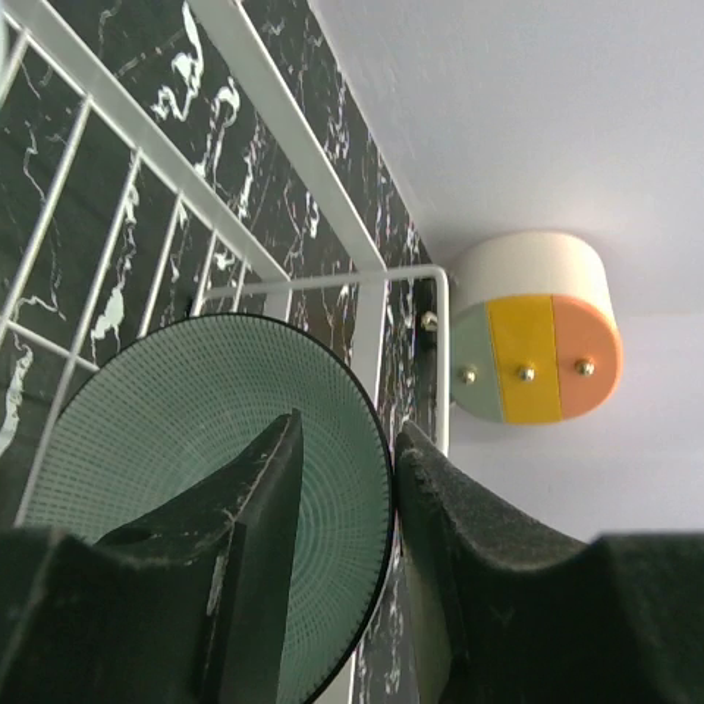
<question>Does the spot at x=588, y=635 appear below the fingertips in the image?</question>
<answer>yes</answer>
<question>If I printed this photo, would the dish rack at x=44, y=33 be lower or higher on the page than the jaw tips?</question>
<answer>higher</answer>
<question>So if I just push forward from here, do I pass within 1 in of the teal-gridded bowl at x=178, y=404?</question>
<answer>no</answer>
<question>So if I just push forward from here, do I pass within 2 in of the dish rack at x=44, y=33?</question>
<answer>no</answer>
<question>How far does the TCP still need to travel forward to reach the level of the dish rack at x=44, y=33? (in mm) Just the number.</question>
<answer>101</answer>
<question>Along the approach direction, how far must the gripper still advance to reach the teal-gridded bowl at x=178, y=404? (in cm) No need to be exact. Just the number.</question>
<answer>1</answer>
